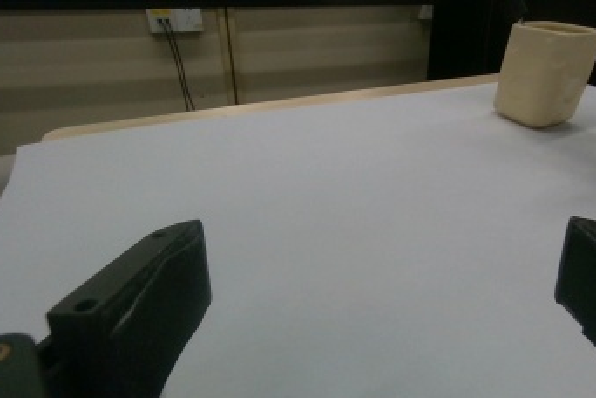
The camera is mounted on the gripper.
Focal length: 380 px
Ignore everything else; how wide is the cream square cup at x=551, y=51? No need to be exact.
0.10 m
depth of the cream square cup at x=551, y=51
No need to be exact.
0.41 m
